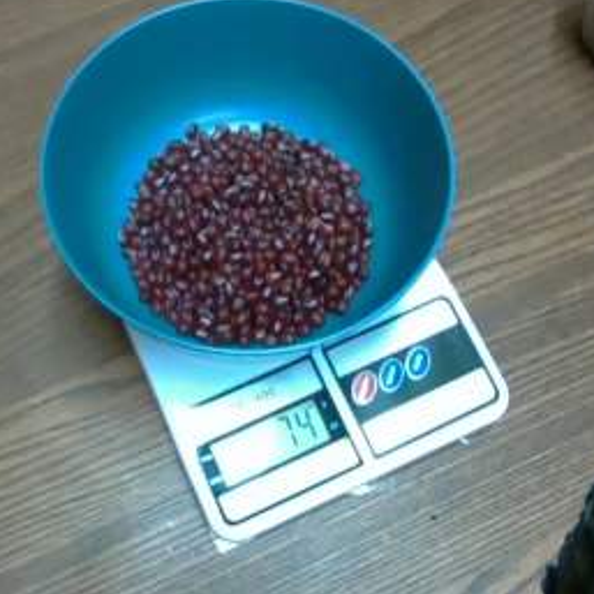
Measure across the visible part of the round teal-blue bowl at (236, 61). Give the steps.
True size ~ 16.8 cm
Edge pixels: (40, 174), (456, 174)
Size in pixels = 456 - 40 = 416 px
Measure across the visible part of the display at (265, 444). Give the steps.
True size ~ 5.3 cm
Edge pixels: (217, 467), (323, 418)
Size in pixels = sqrt((323 - 217)**2 + (467 - 418)**2) = 117 px
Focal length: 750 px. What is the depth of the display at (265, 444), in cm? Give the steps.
Distance = focal length * true size / size in pixels = 750 * 5.3 / 117 = 34.0 cm
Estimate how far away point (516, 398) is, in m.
0.365
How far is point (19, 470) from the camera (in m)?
0.355
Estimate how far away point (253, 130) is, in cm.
37.7
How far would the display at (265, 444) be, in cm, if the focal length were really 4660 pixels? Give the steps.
Distance = focal length * true size / size in pixels = 4660 * 5.3 / 117 = 211.1 cm
